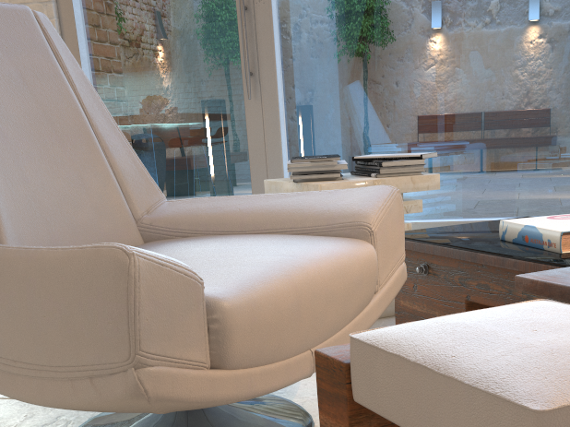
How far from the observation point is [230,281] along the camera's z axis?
1.48 metres

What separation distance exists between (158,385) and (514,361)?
612 mm

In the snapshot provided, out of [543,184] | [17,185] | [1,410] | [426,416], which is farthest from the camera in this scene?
[543,184]

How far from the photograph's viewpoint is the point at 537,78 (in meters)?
3.78

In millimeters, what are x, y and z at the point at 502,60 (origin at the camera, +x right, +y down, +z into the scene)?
(988, -680, 3820)

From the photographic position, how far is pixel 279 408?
6.28 feet

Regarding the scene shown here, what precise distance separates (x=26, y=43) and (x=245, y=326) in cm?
105

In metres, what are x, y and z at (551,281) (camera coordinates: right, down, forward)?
(0.49, 0.12, 1.45)

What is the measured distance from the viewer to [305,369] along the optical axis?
163 centimetres

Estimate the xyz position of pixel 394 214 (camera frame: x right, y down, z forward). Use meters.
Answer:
(0.26, 0.00, 1.98)

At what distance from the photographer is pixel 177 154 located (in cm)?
432

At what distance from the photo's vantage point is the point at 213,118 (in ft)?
13.9

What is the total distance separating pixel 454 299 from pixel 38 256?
1.35 meters

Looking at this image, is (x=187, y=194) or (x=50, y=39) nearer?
(x=50, y=39)

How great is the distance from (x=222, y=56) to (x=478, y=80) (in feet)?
4.06

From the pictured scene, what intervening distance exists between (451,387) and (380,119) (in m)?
3.20

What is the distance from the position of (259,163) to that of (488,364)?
330 centimetres

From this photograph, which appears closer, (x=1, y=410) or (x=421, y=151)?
(x=1, y=410)

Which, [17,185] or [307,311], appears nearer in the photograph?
[307,311]

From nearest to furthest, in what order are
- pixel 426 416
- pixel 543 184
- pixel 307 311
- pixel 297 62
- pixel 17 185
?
pixel 426 416 → pixel 307 311 → pixel 17 185 → pixel 543 184 → pixel 297 62

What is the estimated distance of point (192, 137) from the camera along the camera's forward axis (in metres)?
4.29

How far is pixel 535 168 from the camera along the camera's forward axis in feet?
12.5

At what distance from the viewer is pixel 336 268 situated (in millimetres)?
1712
